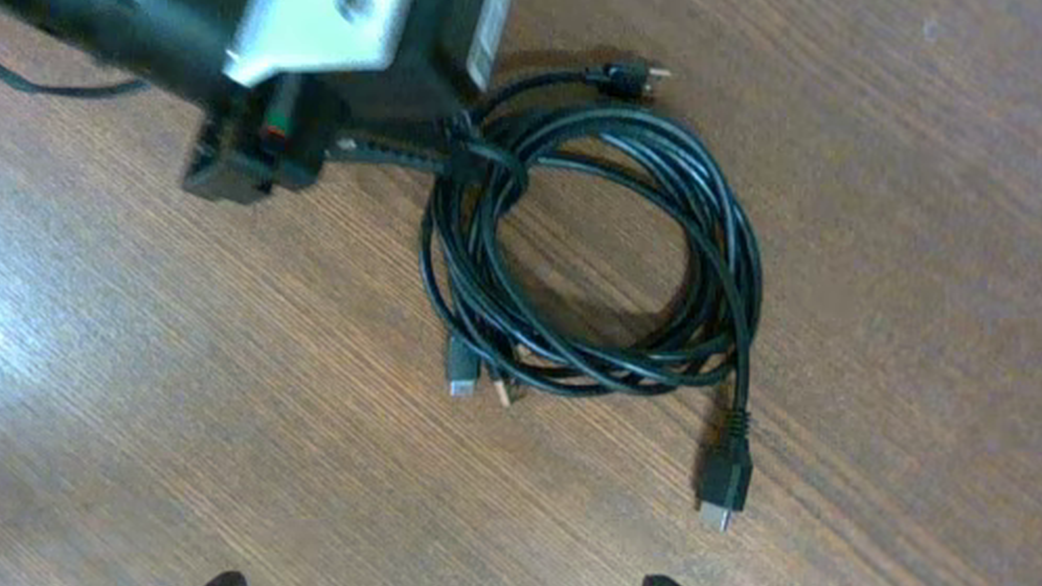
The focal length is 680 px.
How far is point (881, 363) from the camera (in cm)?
31.0
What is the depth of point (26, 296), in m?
0.327
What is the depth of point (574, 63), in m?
0.329
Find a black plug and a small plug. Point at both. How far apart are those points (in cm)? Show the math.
Black plug: pixel (626, 80), depth ≈ 31.9 cm
Small plug: pixel (729, 465), depth ≈ 29.8 cm
Gap in the image plane ≈ 18.2 cm
Depth gap = 31.9 − 29.8 = 2.1 cm
Distance = √(gap in the image plane² + depth gap²) = √(18.2² + 2.1²) = 18.3 cm
